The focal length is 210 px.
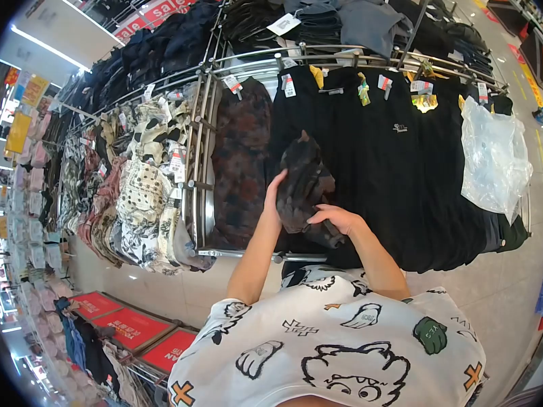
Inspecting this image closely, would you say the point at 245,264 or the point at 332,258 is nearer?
the point at 245,264

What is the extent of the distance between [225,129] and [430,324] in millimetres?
851

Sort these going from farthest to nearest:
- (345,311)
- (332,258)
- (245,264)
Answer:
(332,258), (245,264), (345,311)

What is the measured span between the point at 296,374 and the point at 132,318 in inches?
81.07

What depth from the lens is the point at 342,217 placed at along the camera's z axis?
1.477 feet

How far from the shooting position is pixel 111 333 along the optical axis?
3.426 feet

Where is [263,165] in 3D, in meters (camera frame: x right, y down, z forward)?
(-0.031, -0.137, 0.747)

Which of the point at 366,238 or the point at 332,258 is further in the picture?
the point at 332,258

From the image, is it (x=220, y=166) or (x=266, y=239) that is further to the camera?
(x=220, y=166)

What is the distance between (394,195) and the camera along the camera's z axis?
0.585 meters

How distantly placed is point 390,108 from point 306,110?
1.003ft

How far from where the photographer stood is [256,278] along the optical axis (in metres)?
0.455

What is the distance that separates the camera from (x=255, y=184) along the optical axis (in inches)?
29.48

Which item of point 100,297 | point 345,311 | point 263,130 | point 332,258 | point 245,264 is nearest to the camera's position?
point 345,311

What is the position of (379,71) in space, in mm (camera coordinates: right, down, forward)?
(365, -455, 537)

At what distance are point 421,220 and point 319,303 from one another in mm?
431

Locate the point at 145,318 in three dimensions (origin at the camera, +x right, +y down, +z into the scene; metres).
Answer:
(-1.214, 1.091, 1.487)

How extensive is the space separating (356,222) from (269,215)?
205 millimetres

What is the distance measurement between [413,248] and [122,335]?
6.460 ft

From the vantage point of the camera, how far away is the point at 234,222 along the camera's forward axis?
0.754m

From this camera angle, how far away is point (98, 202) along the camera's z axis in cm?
76.9

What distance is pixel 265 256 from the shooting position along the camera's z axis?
479 millimetres

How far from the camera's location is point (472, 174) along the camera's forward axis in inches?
20.09
